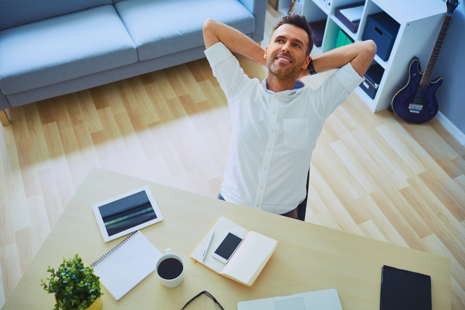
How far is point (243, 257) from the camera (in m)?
1.128
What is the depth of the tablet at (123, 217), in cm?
122.4
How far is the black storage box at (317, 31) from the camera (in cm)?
319.5
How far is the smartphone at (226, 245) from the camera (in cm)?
115.2
